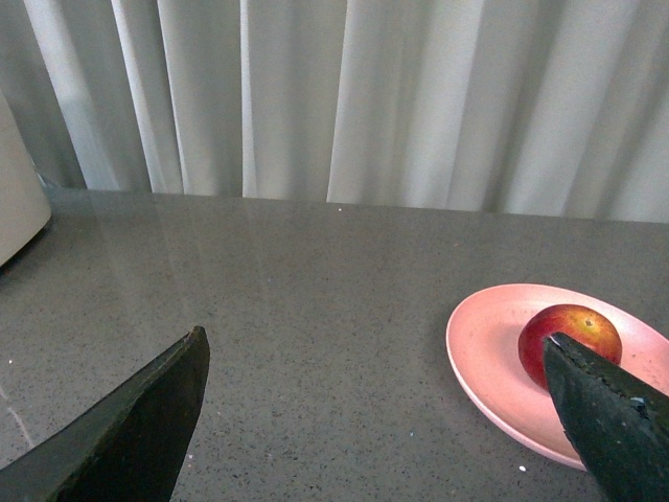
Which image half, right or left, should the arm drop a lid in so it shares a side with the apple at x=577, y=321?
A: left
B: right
B: right

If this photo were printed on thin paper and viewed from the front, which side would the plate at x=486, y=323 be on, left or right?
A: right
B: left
A: right

